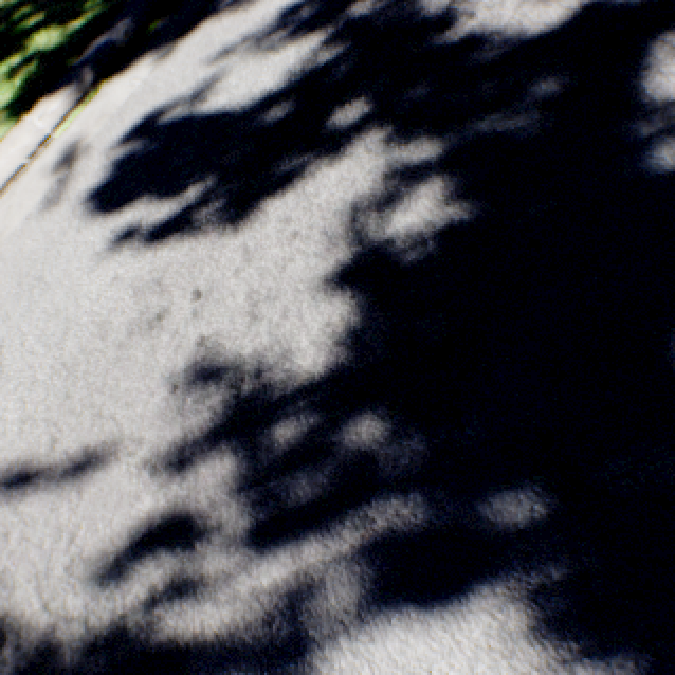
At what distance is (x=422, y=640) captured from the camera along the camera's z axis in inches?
68.0

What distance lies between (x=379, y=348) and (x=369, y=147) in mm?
974

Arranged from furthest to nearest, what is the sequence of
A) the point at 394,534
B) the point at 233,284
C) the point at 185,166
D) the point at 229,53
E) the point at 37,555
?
the point at 229,53 → the point at 185,166 → the point at 233,284 → the point at 37,555 → the point at 394,534

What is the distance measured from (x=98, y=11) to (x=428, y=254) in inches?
123

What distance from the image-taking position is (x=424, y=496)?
1.92 metres

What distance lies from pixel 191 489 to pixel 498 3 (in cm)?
237

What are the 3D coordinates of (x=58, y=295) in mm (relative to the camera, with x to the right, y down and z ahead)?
(-1289, -191, 3090)

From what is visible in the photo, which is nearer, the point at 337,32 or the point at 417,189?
the point at 417,189

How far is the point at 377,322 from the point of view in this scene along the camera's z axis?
2.31 meters

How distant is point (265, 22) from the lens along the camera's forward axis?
3.62m

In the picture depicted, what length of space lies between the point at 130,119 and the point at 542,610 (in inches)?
125

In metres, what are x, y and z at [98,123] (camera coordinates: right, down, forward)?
(-1.33, -1.18, 3.76)

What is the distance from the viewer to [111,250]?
311cm

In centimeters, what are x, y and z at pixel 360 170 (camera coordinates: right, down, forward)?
(9, -67, 274)

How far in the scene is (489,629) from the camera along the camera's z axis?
1.68m

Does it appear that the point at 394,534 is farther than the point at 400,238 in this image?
No

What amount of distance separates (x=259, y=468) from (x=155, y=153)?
1919 mm

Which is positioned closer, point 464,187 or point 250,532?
point 250,532

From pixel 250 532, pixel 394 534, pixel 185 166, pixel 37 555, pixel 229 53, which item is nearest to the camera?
pixel 394 534

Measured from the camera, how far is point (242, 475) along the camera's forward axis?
2.20 m

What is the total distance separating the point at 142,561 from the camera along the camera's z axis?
2.17 metres

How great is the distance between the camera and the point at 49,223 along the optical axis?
343cm

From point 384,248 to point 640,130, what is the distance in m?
0.94
